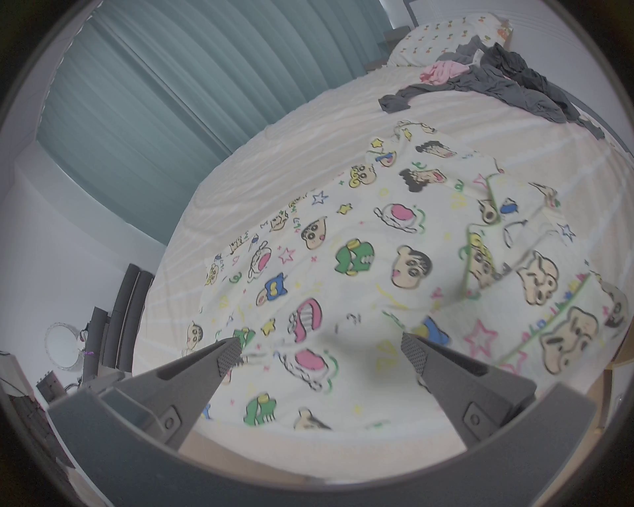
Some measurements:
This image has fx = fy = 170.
Comparing point (472,276) and point (400,234), the smaller distance from the camera belongs to point (472,276).
The difference in camera distance, point (270,309) minus point (415,386), is 4.7 inches.
The distance between the lens and point (183,196) is 57.8 inches.
The camera is separated from point (193,333) by 9.7 inches.
Point (281,393) is at a depth of 5.3 inches.
In the real scene, point (415,386) and point (270,309) are separated by 7.1 inches, point to point.
